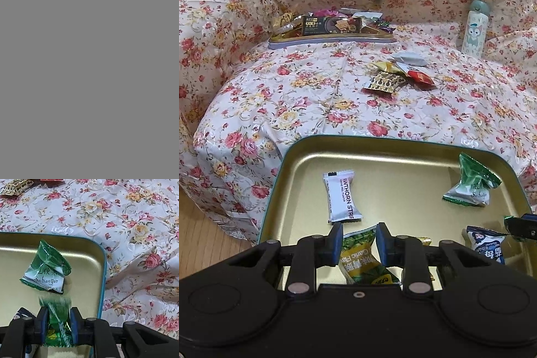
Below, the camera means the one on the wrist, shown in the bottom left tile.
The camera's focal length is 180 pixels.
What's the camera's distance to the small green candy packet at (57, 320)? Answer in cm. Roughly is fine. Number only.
12
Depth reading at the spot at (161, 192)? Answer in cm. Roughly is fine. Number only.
31
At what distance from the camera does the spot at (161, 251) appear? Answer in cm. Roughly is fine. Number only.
24
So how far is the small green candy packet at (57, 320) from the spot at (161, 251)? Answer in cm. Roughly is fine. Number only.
18
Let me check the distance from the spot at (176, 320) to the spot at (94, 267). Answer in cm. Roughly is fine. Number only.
18
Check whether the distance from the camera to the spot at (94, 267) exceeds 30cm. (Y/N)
N
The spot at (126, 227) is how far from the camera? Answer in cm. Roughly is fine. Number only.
25
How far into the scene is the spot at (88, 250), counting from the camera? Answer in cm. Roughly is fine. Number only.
25
